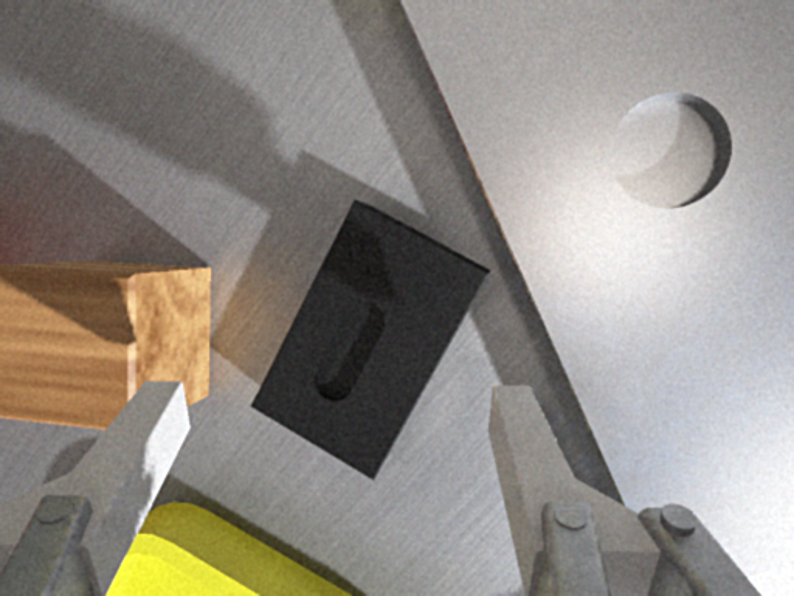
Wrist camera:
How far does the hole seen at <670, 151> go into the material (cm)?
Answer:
0.7
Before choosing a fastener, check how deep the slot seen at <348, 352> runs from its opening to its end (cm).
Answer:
0.4
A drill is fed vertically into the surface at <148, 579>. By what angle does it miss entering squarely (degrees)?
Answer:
0
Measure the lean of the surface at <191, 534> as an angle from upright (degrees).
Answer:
0
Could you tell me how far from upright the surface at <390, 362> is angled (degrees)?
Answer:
90
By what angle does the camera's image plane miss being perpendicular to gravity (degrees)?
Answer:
11
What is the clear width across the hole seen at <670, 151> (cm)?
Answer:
2.4
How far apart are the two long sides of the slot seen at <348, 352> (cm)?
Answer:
1.0
